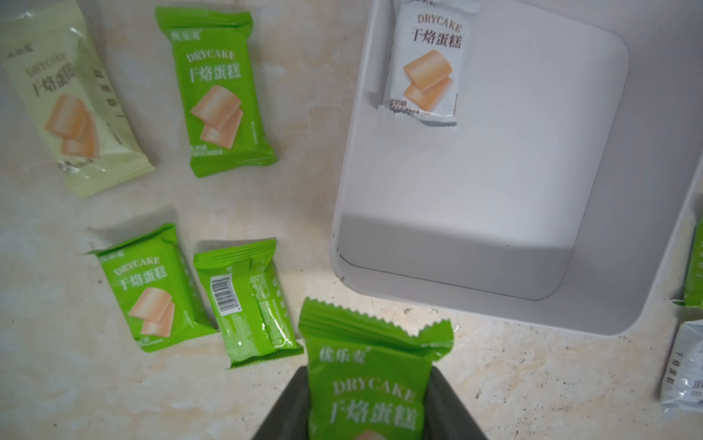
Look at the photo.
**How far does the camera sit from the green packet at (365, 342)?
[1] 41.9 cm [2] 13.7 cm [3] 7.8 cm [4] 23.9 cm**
3

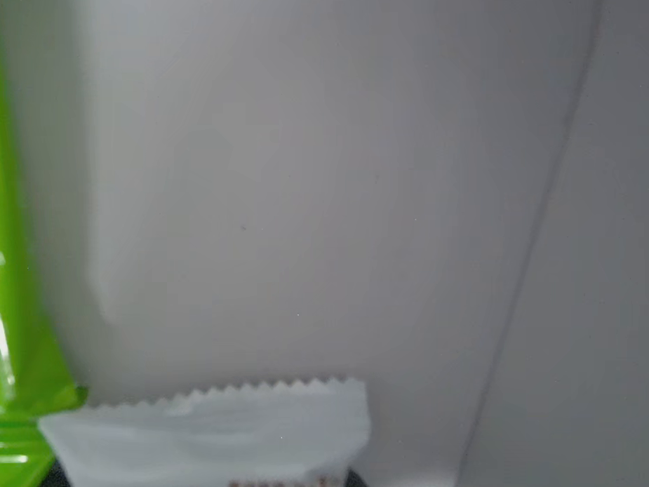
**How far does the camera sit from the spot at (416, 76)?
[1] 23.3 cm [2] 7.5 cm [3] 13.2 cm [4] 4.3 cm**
2

